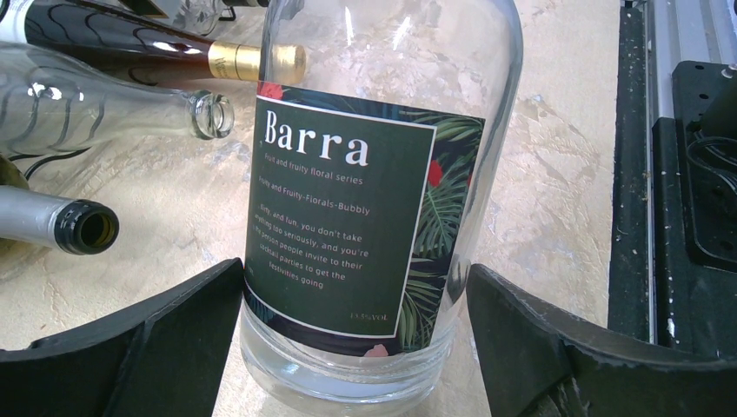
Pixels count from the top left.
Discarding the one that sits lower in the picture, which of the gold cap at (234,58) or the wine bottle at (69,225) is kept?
The gold cap.
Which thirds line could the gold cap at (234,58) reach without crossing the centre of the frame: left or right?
Left.
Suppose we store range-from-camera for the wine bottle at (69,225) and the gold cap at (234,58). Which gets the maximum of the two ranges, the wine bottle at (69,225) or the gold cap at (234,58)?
The gold cap.
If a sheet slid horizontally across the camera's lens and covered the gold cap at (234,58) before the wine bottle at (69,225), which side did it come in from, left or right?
Right.
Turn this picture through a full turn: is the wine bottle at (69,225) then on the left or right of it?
Left.
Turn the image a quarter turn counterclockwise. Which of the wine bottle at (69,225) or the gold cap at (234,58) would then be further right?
The wine bottle.
